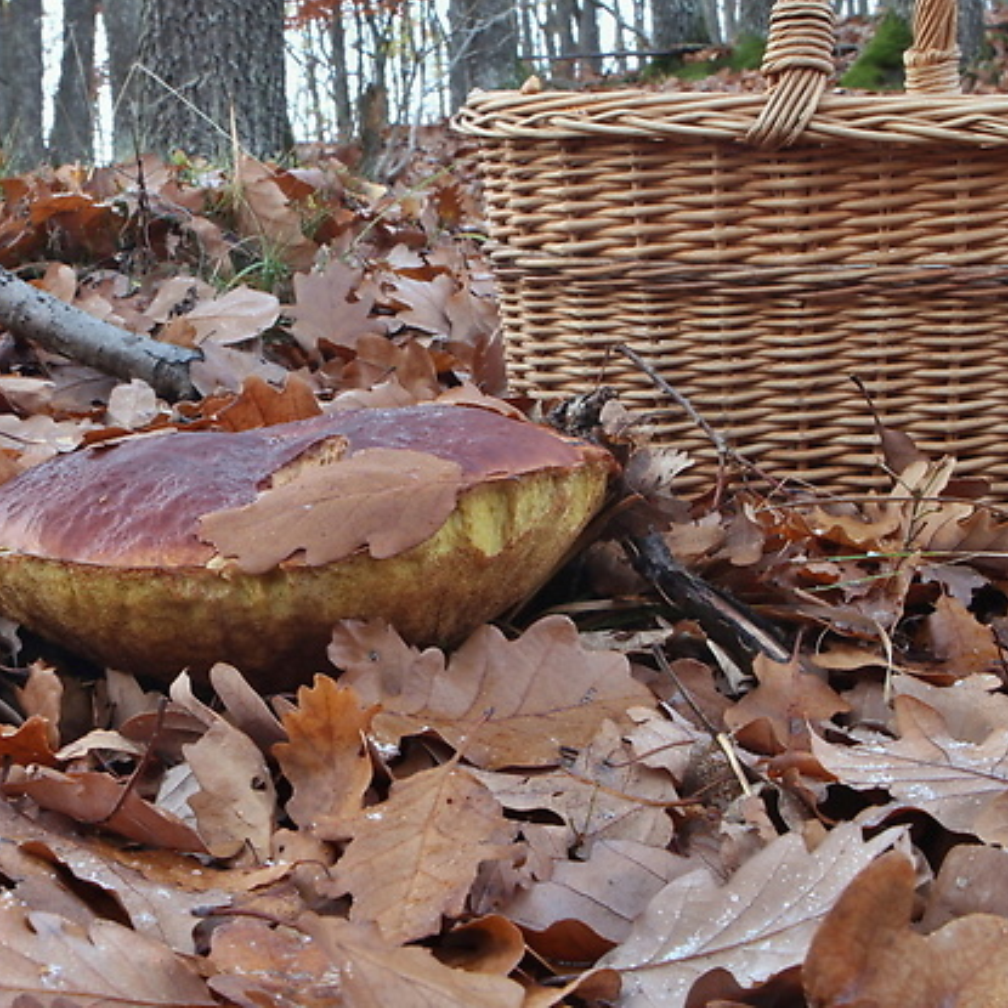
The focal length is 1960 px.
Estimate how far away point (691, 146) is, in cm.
87.2
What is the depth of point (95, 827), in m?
0.588
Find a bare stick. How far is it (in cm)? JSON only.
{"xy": [59, 321], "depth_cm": 103.0}
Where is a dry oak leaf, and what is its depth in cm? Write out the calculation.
Location: (491, 691)
Edges: (343, 678), (652, 703)
Apparent span = √((652 − 343)² + (703 − 678)²) = 310 px
True span ≈ 10.3 cm
Depth = focal length × true span / apparent span = 1960 × 10.3 / 310 = 65.1 cm
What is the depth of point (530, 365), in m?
0.992
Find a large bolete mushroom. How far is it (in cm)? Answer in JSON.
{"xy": [280, 535], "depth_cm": 61.8}
